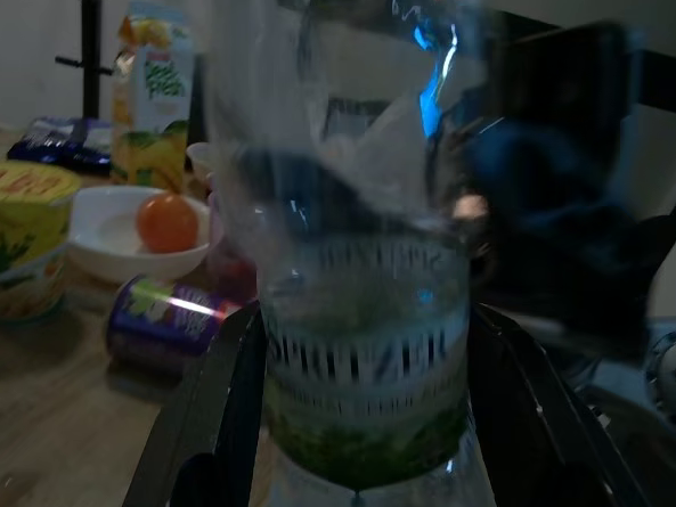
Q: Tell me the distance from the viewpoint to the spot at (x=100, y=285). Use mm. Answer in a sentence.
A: From the viewpoint of this photo, the spot at (x=100, y=285) is 425 millimetres away.
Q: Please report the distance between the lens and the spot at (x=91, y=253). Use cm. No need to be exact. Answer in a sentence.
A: The depth of the spot at (x=91, y=253) is 39 centimetres.
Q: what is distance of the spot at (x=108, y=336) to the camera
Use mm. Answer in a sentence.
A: In this image, the depth of the spot at (x=108, y=336) is roughly 323 millimetres.
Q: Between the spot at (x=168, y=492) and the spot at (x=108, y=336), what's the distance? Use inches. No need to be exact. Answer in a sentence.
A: The spot at (x=168, y=492) and the spot at (x=108, y=336) sit about 12 inches from each other.
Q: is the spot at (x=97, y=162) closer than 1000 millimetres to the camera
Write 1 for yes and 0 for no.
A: 1
